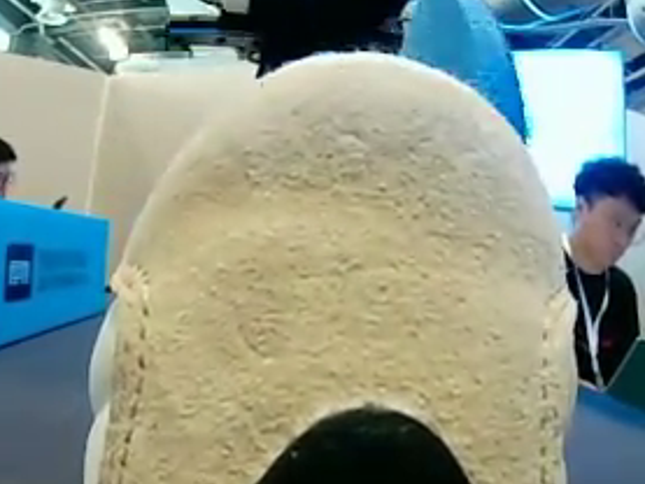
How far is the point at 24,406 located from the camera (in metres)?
0.257

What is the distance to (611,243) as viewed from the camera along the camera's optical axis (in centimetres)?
109.4

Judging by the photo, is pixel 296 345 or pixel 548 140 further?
pixel 548 140

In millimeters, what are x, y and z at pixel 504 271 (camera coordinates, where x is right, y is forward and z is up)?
(26, 67, -3)

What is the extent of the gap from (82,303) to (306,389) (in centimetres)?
62.6

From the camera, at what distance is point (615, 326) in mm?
1195

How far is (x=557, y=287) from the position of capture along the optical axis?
0.070 m

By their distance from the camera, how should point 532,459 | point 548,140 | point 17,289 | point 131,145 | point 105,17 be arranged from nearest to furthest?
point 532,459, point 17,289, point 548,140, point 131,145, point 105,17

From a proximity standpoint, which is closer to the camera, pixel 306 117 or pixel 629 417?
pixel 306 117

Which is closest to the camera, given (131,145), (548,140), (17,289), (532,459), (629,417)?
(532,459)

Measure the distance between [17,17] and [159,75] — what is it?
3.699 m

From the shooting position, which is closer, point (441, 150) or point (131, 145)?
point (441, 150)

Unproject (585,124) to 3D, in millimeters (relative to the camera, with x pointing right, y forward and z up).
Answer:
(965, 1622, 480)

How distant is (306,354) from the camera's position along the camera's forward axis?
60 millimetres

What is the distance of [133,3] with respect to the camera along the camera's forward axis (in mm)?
4960

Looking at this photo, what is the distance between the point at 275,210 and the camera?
66 millimetres

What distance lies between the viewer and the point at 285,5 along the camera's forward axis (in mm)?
186

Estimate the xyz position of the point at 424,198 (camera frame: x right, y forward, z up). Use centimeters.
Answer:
(1.4, 6.7, 0.6)

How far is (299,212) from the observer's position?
6.6 centimetres

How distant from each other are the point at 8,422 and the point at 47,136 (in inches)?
99.07

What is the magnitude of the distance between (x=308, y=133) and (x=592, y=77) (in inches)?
77.26

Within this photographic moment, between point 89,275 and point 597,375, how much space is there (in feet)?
3.974
